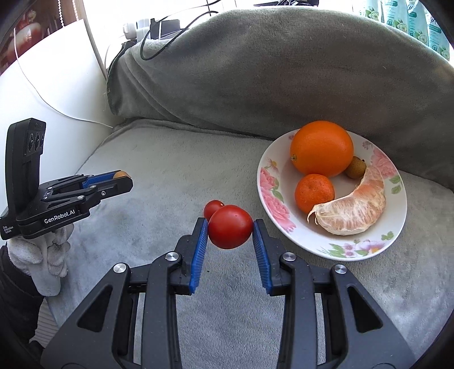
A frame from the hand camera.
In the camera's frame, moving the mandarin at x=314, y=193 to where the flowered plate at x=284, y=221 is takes 0.03 m to the left, 0.02 m down and 0.00 m back.
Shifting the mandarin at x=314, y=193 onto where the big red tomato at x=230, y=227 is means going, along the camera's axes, 0.08 m to the left, 0.02 m down and 0.03 m back.
